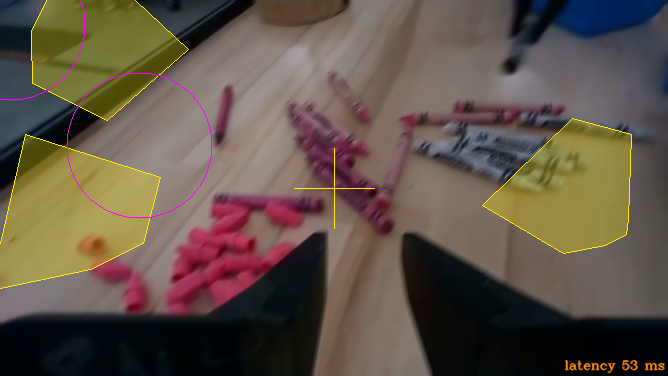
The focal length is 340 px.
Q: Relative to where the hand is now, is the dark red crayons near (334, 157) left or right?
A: left
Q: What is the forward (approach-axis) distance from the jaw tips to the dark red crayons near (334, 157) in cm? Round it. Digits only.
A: 16
